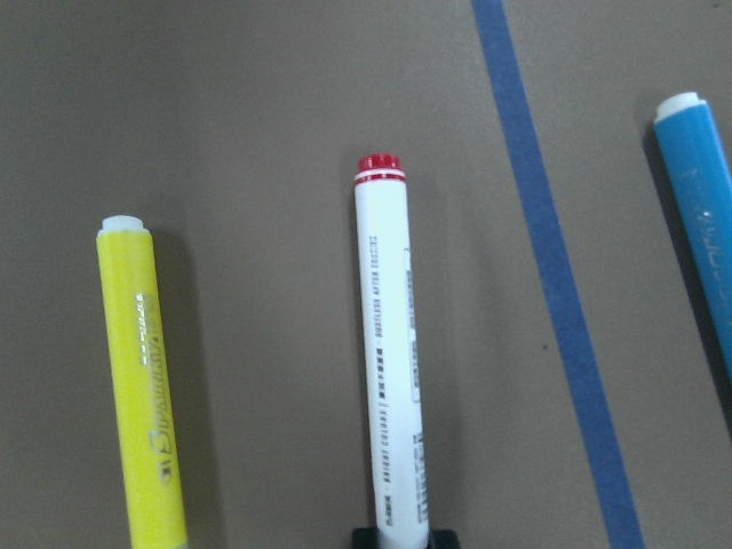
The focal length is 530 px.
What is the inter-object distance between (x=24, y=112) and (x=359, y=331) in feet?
0.439

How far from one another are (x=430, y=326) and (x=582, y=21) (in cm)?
11.1

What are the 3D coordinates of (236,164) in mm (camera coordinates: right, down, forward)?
(-42, -36, 172)

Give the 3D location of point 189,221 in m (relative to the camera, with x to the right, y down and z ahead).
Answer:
(-0.057, -0.018, 0.171)

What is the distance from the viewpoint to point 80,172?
6.84 inches

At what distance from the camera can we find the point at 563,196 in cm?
16.7

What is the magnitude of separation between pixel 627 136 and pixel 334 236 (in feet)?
0.322

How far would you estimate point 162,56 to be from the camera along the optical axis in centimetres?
17.7

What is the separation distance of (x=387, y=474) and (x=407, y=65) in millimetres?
127

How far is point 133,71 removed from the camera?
6.96 inches

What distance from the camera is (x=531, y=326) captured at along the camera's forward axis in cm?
16.3

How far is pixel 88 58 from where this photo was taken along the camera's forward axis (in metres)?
0.178

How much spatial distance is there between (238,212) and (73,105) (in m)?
0.067

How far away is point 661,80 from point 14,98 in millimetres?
213

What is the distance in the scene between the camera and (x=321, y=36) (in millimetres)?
176

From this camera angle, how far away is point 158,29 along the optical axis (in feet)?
0.584

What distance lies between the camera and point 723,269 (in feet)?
0.496

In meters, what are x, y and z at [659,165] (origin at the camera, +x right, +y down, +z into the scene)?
(0.092, -0.035, 0.167)
